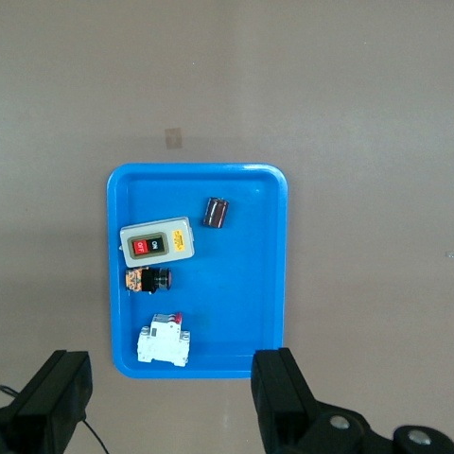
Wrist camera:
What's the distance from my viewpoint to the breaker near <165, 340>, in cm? 55.5 cm
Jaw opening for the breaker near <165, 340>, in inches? 3.1 in
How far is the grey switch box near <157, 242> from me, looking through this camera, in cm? 51.4 cm
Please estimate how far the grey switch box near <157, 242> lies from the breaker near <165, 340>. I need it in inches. 6.1 in
